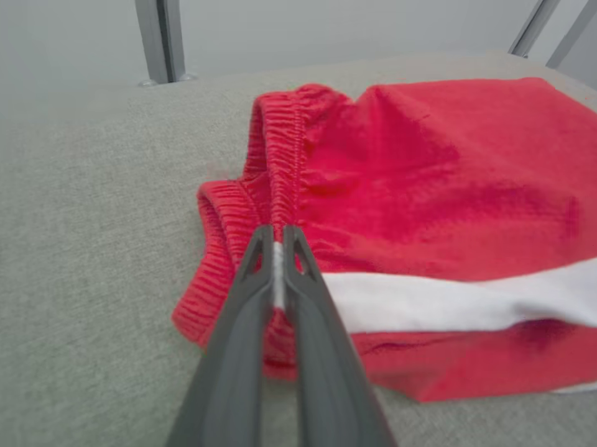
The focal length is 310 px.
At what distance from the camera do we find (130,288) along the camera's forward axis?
12.7cm

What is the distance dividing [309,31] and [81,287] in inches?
24.18

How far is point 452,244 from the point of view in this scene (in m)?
0.128

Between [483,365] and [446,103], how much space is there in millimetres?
129

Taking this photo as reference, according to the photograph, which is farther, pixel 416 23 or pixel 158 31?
pixel 416 23

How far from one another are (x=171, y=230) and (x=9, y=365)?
7.9 cm

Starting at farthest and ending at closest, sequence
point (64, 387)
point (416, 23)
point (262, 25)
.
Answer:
point (416, 23), point (262, 25), point (64, 387)

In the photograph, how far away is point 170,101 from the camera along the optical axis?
0.226 m

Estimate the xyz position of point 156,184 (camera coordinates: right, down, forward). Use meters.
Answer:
(-0.080, -0.022, 0.167)

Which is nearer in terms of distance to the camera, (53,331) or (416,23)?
(53,331)

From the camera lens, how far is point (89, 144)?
0.606 feet

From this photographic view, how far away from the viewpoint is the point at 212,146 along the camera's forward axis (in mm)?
193

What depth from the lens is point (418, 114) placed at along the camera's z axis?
150 millimetres

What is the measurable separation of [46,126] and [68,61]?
332 millimetres

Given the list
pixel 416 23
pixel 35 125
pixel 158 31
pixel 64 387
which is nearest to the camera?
pixel 64 387

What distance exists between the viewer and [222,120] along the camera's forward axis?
8.42 inches

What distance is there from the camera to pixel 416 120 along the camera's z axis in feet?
0.488

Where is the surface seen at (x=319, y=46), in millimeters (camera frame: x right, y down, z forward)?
(43, -363, 610)

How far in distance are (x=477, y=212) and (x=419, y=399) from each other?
0.263ft

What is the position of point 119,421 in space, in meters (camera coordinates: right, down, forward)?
(-0.060, 0.067, 0.099)

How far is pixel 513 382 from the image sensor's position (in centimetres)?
12.2

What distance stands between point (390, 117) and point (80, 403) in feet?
0.573

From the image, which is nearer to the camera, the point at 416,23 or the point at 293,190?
the point at 293,190
